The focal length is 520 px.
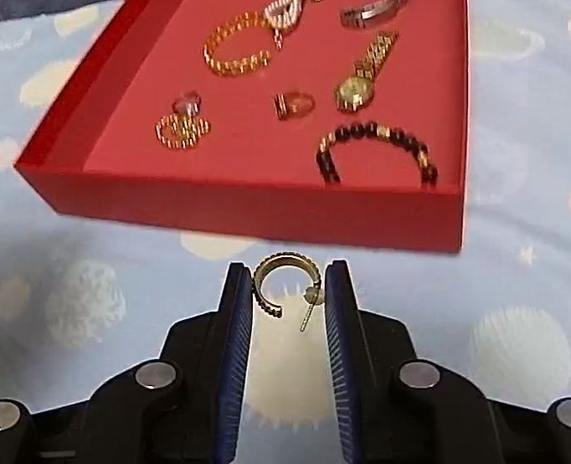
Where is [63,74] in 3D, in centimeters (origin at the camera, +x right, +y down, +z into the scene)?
(-18.9, -12.7, 39.2)

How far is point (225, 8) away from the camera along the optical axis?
379mm

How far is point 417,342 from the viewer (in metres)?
0.212

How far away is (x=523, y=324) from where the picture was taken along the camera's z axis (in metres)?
0.202

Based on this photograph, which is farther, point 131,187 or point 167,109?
point 167,109

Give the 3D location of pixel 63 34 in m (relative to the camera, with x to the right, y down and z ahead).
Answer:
(-0.212, -0.179, 0.428)

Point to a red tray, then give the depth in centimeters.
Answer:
[252,207], 23.1 centimeters

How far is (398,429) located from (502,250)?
17.1 cm

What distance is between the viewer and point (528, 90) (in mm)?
264

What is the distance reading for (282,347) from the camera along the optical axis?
22.8cm

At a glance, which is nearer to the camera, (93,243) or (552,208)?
(552,208)

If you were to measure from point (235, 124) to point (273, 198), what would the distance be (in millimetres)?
105

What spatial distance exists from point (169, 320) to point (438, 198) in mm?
140

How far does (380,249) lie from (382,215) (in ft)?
0.100

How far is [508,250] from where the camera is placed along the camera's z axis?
22.1 centimetres

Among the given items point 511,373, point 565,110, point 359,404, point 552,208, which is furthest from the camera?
point 565,110

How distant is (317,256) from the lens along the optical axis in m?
0.246

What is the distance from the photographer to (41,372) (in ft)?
0.809
